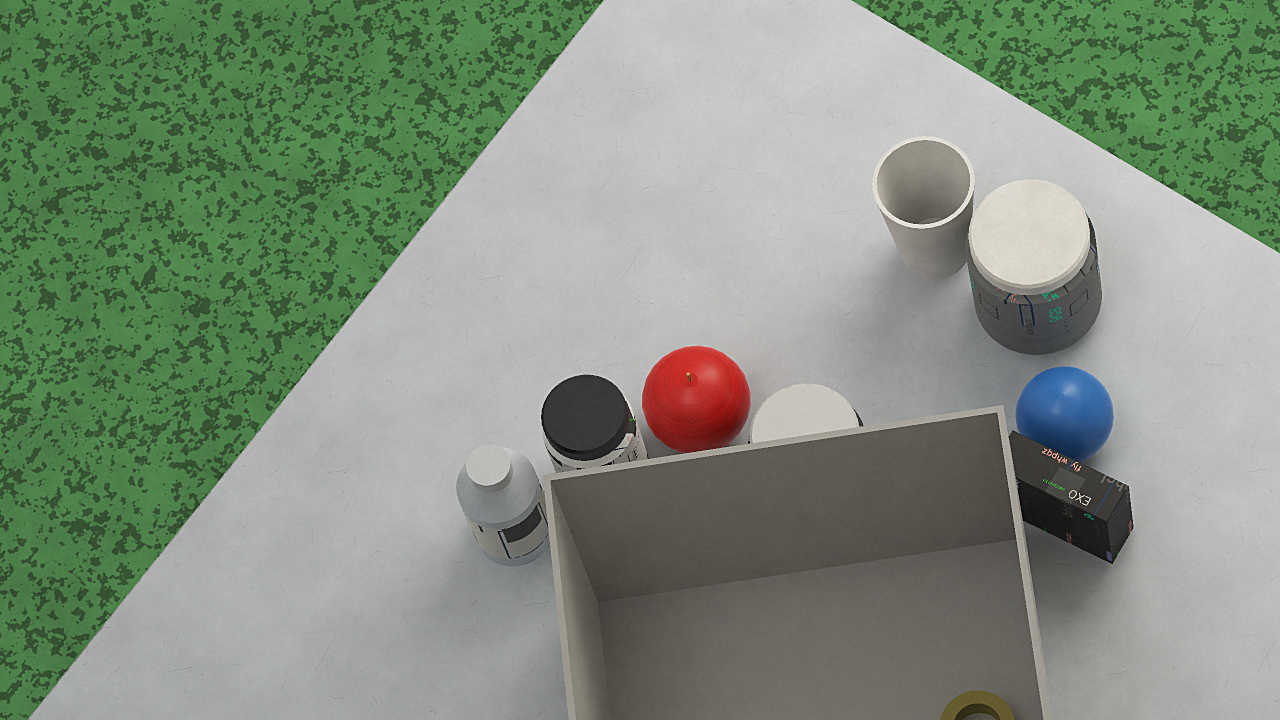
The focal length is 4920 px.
[request] The jar near <589, 425>: less than 5 m from camera? Reply YES or NO.
[reply] YES
[request] Where along the depth axis is the bottle near <504, 505>, counting from the camera?
[reply] 3.3 m
[request] how far away is the cup near <926, 203> from the bottle near <504, 505>
[reply] 0.4 m
